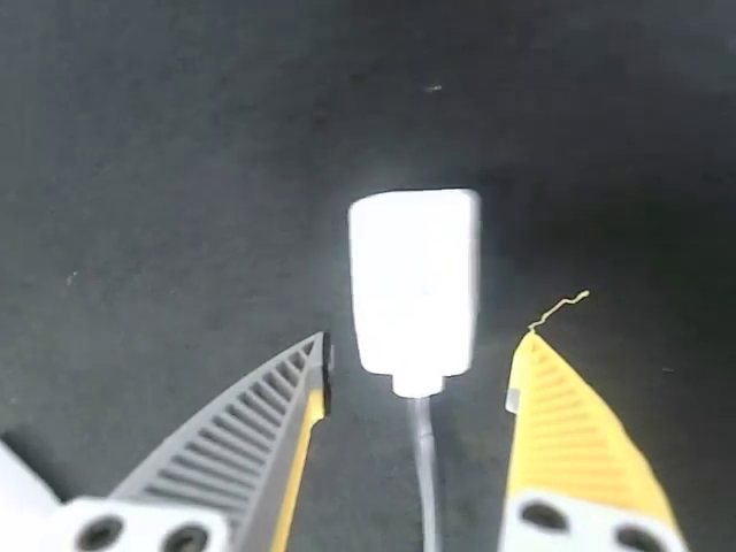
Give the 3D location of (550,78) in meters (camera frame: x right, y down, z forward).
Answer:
(0.054, -0.059, 0.154)

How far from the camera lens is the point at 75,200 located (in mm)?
242

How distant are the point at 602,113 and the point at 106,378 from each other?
0.775ft

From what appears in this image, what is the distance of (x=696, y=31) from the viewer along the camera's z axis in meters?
0.138

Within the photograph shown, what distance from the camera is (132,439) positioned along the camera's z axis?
0.248m

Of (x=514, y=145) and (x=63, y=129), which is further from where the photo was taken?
(x=63, y=129)

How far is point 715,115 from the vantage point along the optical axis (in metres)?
0.139

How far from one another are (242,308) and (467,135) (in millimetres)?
111

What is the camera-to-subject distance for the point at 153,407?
23.9 cm

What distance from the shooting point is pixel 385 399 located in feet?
0.622

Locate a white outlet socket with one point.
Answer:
(414, 281)

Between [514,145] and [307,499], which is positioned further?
[307,499]

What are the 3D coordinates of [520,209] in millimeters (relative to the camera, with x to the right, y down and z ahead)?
(48, -21, 162)

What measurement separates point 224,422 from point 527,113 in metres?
0.123

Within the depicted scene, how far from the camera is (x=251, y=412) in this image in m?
0.102

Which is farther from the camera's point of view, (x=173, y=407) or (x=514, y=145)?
(x=173, y=407)

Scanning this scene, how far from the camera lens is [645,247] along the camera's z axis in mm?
150

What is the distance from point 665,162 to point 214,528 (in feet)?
0.471
